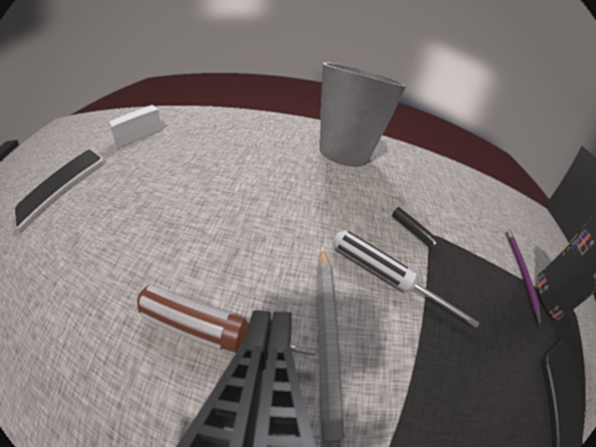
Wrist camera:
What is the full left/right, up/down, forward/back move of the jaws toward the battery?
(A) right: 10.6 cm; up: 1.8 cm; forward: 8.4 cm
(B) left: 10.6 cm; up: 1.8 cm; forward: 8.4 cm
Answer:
(A) right: 10.6 cm; up: 1.8 cm; forward: 8.4 cm
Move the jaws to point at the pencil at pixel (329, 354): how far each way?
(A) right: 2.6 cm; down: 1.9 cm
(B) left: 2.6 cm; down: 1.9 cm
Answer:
(A) right: 2.6 cm; down: 1.9 cm
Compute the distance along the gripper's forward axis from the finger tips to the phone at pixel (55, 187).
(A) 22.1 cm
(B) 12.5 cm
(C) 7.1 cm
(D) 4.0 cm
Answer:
(C) 7.1 cm
